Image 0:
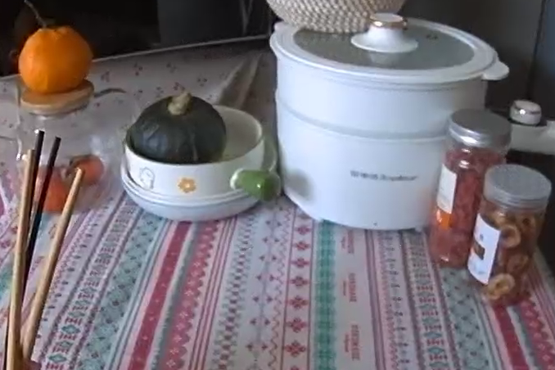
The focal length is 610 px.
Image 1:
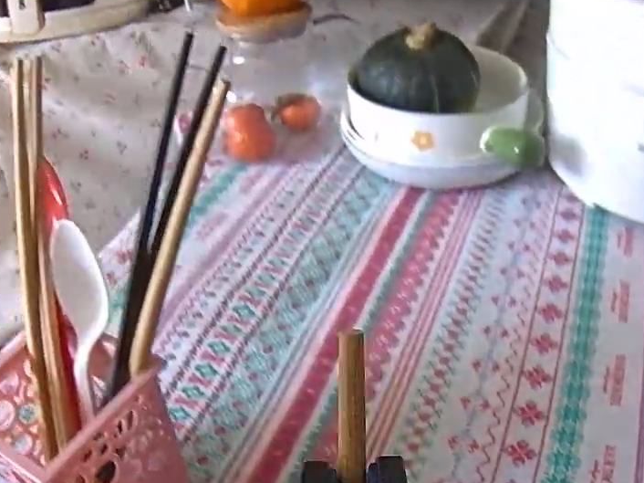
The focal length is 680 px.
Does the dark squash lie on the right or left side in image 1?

Right

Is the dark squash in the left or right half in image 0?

Left

